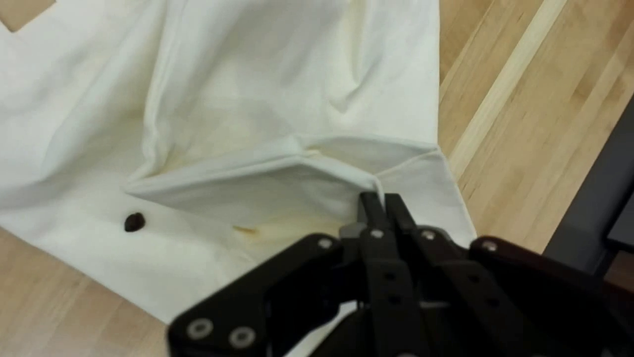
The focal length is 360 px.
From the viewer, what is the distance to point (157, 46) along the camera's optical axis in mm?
235

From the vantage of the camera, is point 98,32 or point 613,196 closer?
point 98,32

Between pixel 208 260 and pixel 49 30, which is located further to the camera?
pixel 208 260

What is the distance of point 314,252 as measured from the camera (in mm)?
112

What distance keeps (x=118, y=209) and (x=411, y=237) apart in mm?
207

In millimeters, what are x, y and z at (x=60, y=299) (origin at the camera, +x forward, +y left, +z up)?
(242, 171, -81)

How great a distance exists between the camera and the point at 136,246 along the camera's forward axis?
0.255m

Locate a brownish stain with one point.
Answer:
(245, 230)

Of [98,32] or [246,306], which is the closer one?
[246,306]

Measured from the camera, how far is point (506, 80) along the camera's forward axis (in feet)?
1.216

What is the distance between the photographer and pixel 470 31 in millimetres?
341

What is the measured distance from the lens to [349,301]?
4.99 inches

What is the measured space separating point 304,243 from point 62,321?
222 millimetres

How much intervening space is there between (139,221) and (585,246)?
8.209 feet

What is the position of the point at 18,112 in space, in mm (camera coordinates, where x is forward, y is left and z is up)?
(216, 178, 39)

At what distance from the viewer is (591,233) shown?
2094mm

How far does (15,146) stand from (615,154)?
2.635 m

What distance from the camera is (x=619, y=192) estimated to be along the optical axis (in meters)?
2.139
